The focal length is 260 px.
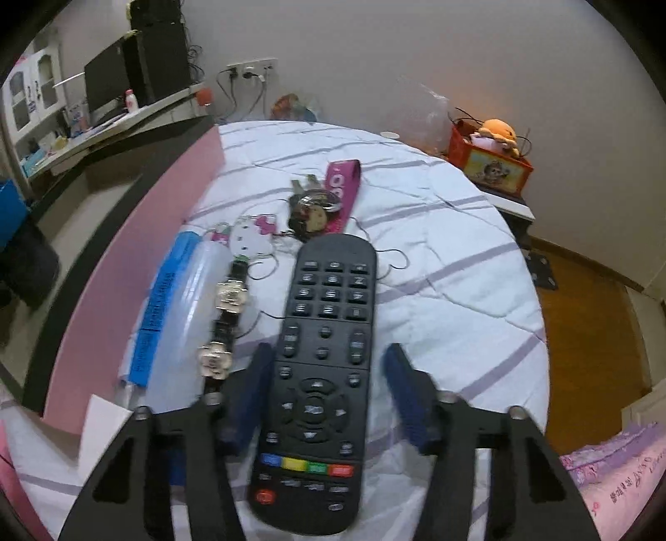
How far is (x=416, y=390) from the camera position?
0.08 meters

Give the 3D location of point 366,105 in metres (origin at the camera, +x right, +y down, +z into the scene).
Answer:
(0.154, -0.731, 0.849)

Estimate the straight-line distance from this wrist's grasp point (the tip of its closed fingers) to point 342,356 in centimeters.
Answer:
2.6

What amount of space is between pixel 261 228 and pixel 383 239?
8.3cm

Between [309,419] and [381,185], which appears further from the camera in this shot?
[381,185]

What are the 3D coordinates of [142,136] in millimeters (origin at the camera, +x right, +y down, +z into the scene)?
(-214, -171, 200)

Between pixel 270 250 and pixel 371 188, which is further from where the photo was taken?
pixel 371 188

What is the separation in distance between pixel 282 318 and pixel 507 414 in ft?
0.36

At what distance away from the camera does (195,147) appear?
0.18 m

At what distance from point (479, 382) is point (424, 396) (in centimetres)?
5.2

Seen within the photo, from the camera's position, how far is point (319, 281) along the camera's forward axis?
0.13m

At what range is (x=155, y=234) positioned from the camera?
0.15 meters

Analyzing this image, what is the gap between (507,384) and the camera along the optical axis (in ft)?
0.33

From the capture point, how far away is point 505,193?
796 millimetres

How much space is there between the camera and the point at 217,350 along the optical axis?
0.09m

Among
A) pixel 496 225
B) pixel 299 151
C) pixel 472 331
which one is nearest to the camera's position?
pixel 472 331

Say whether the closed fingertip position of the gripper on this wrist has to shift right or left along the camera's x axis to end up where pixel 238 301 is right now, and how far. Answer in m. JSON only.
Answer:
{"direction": "left", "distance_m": 0.037}

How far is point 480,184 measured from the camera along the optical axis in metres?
0.80

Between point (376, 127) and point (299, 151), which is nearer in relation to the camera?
point (299, 151)

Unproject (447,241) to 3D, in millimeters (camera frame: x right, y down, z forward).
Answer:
(83, -30, 163)

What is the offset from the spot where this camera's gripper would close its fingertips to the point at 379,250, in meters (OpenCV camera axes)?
(0.031, -0.058, 0.028)

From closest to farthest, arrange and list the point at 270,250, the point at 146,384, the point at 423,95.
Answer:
1. the point at 146,384
2. the point at 270,250
3. the point at 423,95

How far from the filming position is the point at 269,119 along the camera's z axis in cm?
89.6

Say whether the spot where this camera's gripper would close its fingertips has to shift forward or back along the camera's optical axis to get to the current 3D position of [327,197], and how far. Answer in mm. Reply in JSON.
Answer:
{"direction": "forward", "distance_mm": 45}

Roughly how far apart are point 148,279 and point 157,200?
0.05 m

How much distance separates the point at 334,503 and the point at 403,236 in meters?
0.15

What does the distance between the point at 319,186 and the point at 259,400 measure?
0.563 feet
